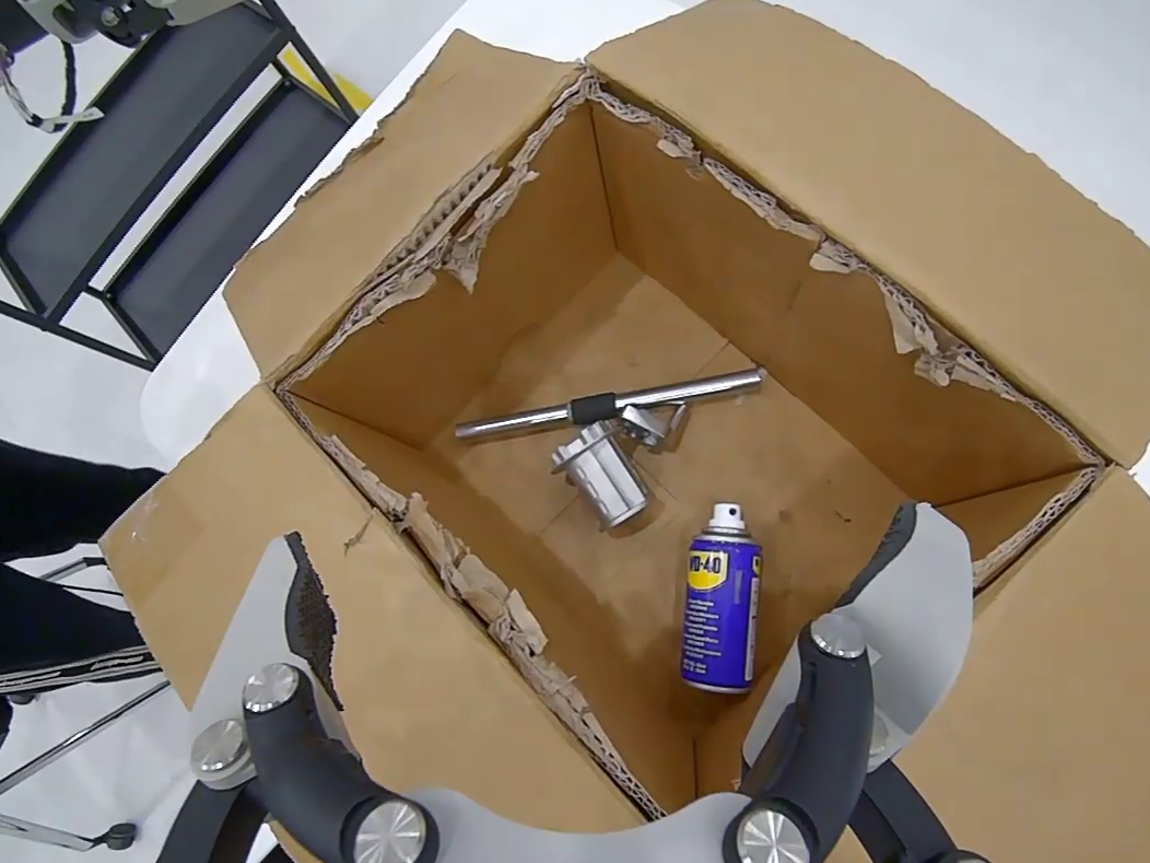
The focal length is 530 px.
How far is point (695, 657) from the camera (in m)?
0.318
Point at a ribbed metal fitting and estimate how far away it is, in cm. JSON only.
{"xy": [606, 475], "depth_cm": 34.4}
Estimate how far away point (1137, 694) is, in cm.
18.3
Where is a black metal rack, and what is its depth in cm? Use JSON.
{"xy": [151, 142], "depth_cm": 93.2}
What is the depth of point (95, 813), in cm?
120.9
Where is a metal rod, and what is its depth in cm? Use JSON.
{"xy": [609, 404], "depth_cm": 37.5}
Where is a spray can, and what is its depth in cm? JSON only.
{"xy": [719, 615], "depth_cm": 31.3}
